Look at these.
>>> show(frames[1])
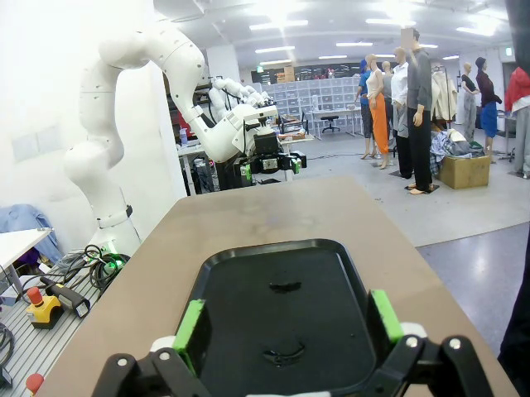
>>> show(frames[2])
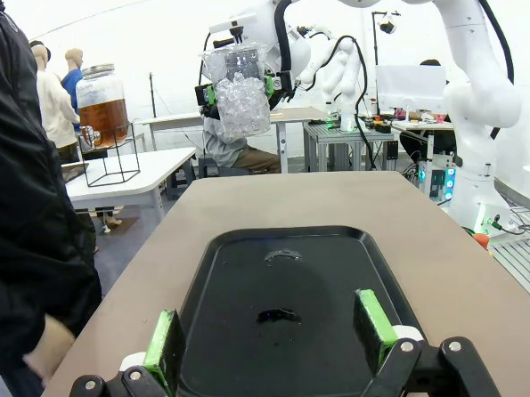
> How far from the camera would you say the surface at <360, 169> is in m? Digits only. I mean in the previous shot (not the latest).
3.93
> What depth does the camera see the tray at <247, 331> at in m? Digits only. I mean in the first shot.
0.37
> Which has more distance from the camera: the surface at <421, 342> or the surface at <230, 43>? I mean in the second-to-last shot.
surface at <230, 43>
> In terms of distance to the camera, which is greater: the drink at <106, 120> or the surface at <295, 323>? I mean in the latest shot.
drink at <106, 120>
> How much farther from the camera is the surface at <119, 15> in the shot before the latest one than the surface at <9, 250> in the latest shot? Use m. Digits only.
1.12
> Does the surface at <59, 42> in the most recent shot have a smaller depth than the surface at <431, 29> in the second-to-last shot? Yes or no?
Yes.
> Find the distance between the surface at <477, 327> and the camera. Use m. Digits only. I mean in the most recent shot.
0.29
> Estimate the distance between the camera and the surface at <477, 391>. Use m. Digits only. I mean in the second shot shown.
0.07
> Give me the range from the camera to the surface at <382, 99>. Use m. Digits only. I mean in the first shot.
3.71
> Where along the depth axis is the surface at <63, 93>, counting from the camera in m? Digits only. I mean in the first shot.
1.59
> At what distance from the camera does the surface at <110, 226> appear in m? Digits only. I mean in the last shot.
2.83
